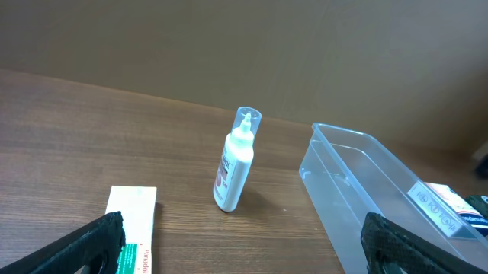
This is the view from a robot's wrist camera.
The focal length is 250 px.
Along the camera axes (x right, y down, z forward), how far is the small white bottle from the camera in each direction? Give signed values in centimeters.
(-0.8, 1.8, 28.8)
